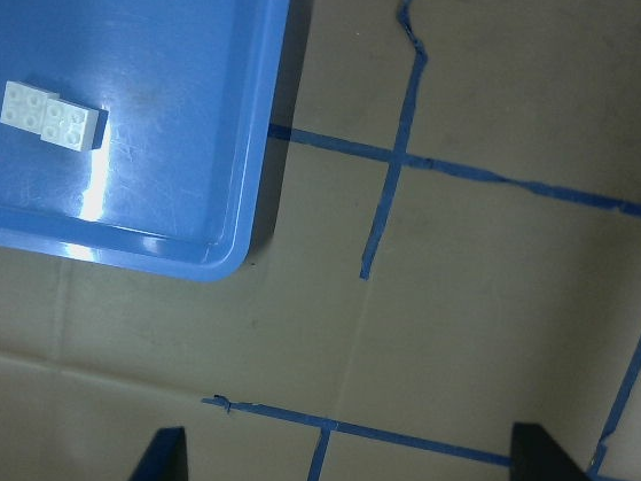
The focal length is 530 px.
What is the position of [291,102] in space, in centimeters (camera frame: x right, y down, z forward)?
(-2.2, -10.5, 40.8)

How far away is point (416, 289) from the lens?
44.0cm

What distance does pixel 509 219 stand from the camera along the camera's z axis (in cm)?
42.5

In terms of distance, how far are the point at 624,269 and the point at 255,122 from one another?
314 millimetres

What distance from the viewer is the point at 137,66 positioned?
0.404 meters

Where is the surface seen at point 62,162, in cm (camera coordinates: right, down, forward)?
(-20.7, -6.3, 42.2)

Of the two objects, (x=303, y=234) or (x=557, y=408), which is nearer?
(x=303, y=234)

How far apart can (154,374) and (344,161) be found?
9.73 inches

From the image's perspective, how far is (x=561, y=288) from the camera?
0.437 m

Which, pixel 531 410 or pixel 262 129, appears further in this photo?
pixel 531 410

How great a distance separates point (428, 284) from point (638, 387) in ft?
0.662

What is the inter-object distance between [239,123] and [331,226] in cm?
10.9

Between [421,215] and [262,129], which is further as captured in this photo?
[421,215]

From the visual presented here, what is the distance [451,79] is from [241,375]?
29.6cm

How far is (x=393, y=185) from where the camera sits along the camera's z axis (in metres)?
0.421

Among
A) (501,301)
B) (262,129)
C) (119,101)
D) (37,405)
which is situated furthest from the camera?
(37,405)

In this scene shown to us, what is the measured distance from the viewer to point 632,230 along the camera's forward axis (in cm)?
42.5

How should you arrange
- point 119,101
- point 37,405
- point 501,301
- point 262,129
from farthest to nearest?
point 37,405 > point 501,301 > point 119,101 > point 262,129

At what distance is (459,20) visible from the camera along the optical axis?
0.393 metres

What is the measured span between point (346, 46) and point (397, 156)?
0.296ft

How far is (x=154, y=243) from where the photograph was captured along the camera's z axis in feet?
1.397

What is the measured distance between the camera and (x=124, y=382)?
46.5 centimetres

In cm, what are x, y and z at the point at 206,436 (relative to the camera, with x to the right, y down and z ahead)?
(-10.2, 17.6, 47.5)
